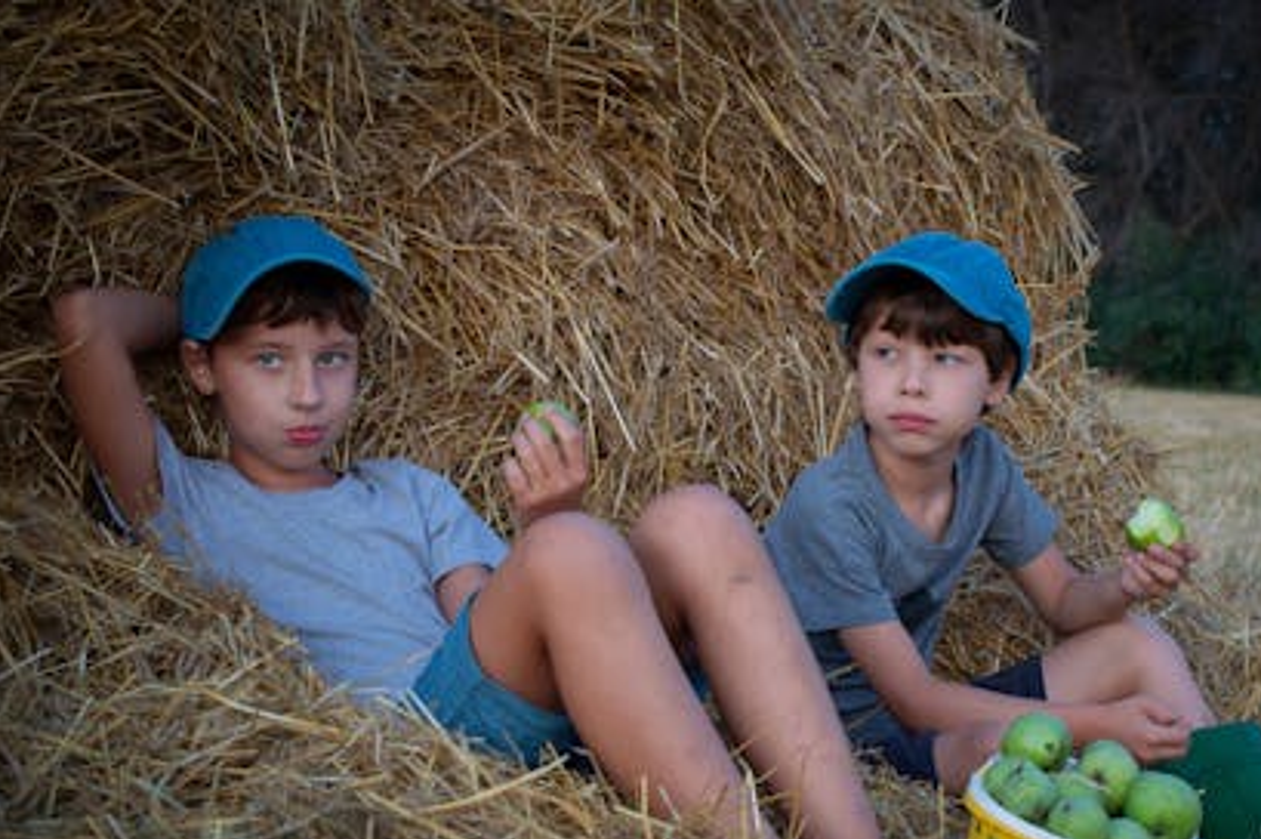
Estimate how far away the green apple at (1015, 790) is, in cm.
200.2
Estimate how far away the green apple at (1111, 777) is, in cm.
206.8
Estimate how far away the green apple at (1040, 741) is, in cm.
212.5
